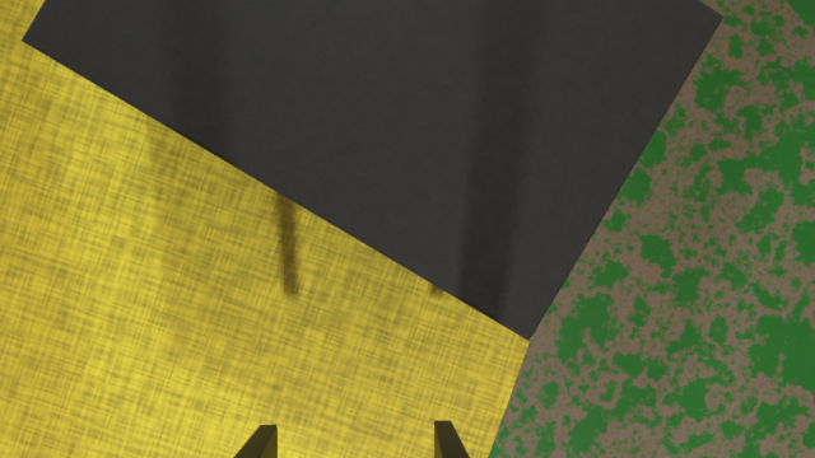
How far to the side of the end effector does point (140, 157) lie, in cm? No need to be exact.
Maybe 7 centimetres to the left.
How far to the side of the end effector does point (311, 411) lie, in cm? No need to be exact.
Maybe 2 centimetres to the left.
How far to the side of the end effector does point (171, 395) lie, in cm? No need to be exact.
Maybe 6 centimetres to the left.
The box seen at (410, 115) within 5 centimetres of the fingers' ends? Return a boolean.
False
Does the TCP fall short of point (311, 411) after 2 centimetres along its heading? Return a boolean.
True
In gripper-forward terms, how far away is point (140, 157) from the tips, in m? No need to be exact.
Estimated 0.04 metres.
